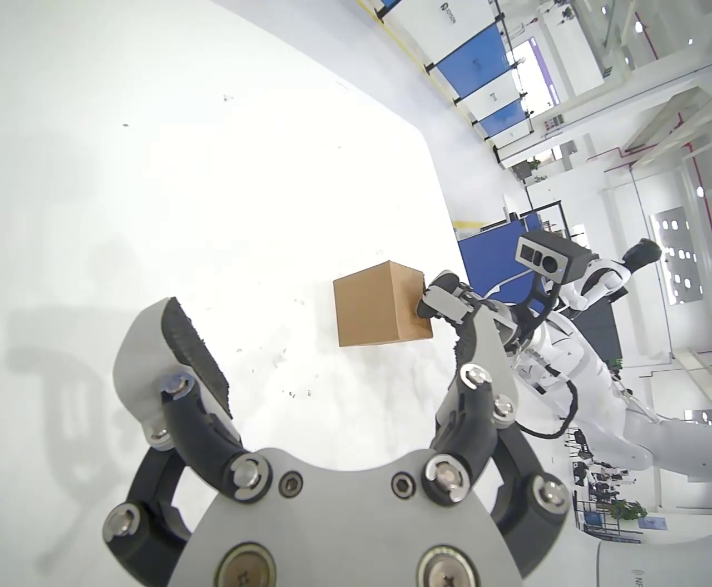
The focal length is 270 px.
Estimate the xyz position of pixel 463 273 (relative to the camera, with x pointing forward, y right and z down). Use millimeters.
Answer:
(701, 309, -71)

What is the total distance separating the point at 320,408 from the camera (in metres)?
0.267

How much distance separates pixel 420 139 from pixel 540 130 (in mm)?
6545

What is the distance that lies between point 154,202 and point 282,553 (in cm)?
23.1

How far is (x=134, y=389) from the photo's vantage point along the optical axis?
2.82 inches

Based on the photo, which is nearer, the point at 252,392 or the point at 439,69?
the point at 252,392

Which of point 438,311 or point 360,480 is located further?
point 438,311

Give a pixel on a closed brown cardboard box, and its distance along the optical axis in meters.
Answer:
[379, 306], 0.278 meters

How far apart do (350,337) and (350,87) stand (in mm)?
455

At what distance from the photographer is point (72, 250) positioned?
0.152 metres

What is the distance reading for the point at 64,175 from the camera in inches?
6.07

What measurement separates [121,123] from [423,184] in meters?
0.579

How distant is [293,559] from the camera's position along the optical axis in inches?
1.86

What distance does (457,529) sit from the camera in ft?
0.171

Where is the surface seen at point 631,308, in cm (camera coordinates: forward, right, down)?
(532.4, 614.3, 17.5)

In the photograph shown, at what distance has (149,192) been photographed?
7.54 inches

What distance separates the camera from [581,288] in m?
2.031

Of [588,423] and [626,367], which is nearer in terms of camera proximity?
[588,423]
